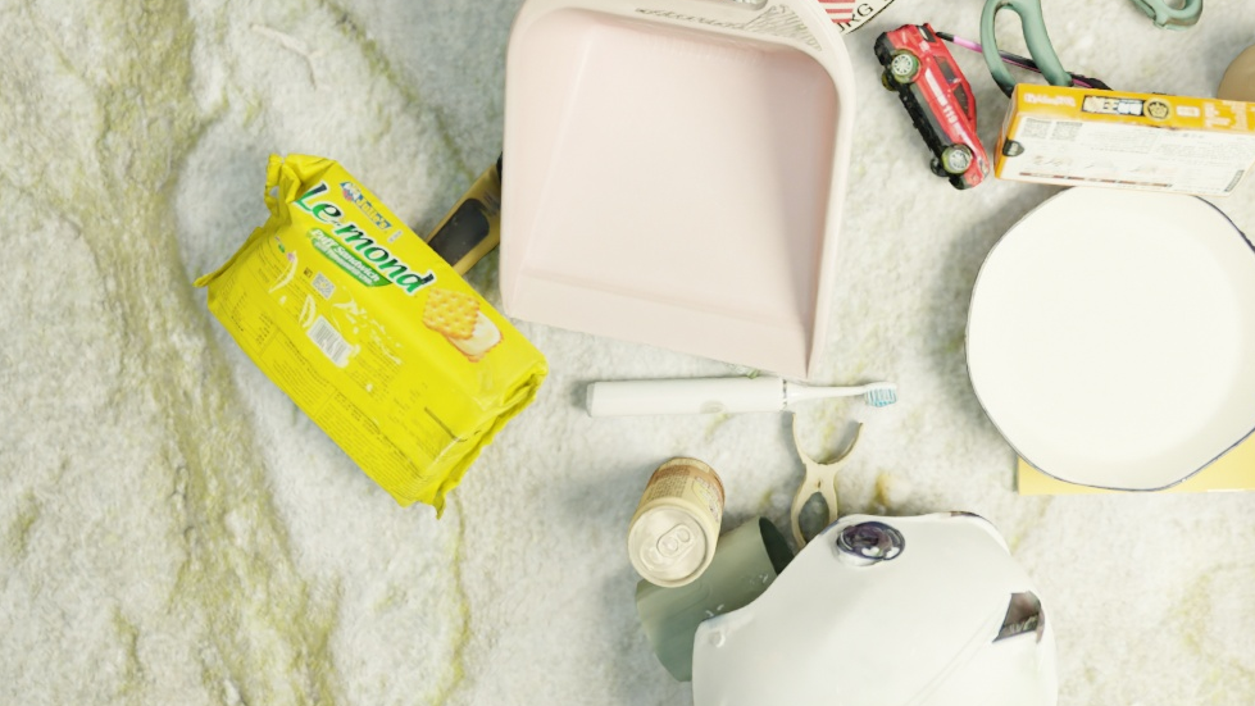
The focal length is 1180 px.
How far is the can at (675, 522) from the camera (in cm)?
80.7
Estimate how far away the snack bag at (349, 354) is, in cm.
81.3
